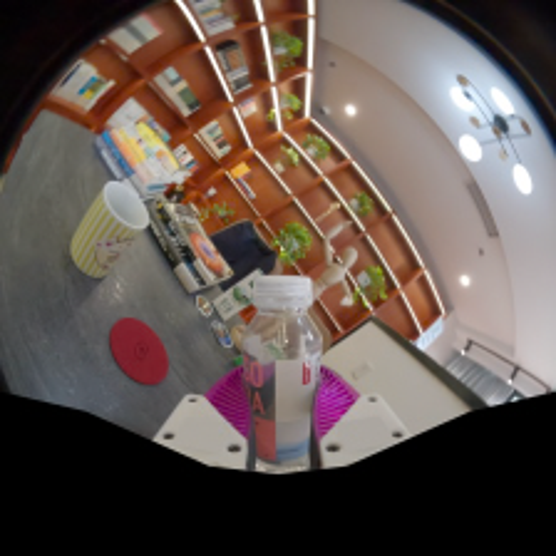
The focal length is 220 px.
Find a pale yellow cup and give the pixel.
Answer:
[105, 227]

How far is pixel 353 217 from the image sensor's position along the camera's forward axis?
7.410 feet

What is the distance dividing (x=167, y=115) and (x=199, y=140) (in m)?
0.544

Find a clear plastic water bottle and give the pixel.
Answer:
[281, 361]

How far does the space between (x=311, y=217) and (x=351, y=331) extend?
1.437 m

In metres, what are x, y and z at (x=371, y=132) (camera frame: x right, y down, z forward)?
(0.964, -1.514, 1.745)

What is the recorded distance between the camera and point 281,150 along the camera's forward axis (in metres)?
2.327

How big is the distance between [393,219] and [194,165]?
2355mm

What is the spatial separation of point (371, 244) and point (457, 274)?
1.167 m

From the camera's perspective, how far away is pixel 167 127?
133.6cm

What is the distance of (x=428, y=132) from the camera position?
44.61 inches

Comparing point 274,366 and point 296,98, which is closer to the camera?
point 274,366

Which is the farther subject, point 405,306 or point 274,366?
point 405,306

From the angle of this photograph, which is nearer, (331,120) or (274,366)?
(274,366)

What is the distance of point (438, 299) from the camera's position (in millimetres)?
2243

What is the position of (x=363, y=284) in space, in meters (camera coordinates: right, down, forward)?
(0.924, 0.081, 2.259)

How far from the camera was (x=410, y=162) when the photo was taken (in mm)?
1590

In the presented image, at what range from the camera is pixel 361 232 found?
7.503 ft

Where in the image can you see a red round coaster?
(140,351)

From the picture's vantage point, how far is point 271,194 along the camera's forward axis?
2380 millimetres
